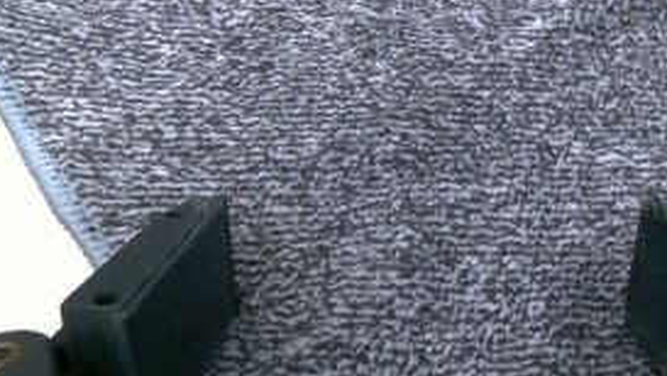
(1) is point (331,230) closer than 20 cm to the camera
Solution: yes
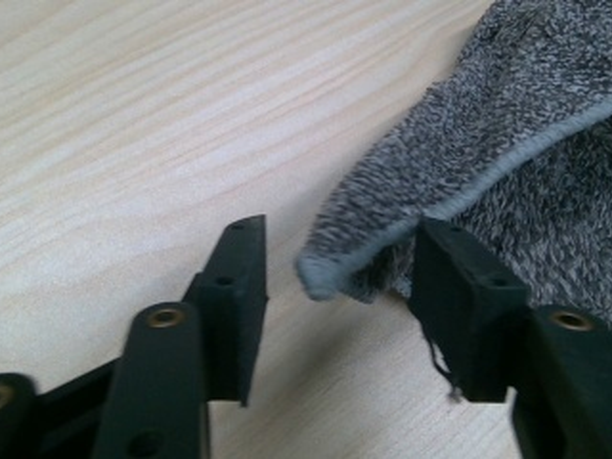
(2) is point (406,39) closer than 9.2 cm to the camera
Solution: no
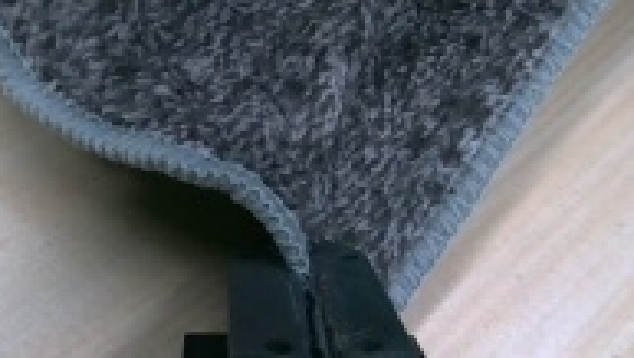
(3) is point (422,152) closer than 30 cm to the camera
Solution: yes
